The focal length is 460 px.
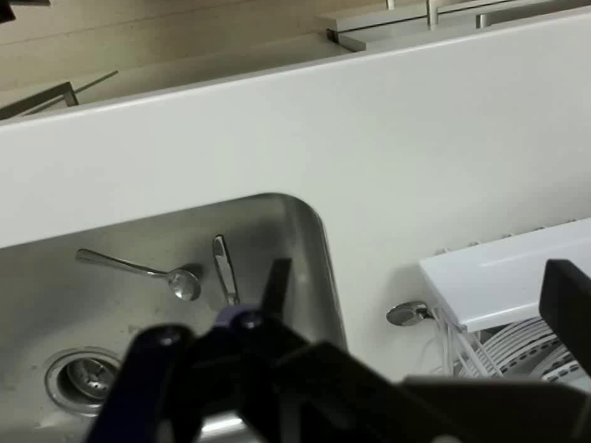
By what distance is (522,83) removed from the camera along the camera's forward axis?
44.4 cm

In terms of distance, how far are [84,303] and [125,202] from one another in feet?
0.758

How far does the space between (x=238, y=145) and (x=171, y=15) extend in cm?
144.6

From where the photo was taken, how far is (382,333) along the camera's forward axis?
0.569 meters

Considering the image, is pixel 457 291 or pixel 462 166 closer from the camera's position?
pixel 457 291

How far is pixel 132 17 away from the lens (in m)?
1.677

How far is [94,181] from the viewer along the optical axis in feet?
1.484

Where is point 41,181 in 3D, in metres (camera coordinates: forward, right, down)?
(0.448, -0.235, -0.037)

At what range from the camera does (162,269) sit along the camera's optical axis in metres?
0.612

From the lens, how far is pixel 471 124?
0.459m

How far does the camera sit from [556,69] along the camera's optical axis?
44.0 cm

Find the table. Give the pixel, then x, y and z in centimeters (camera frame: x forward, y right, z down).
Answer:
(377, 147), at (46.2, 8.3, -7.5)

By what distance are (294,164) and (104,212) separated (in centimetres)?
19.2

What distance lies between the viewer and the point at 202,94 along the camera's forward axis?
1.394 feet

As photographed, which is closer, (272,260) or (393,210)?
(393,210)

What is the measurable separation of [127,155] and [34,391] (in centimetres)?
43.8

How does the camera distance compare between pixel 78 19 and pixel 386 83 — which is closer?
pixel 386 83

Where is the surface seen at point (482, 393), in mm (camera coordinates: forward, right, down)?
(89, 37, 34)
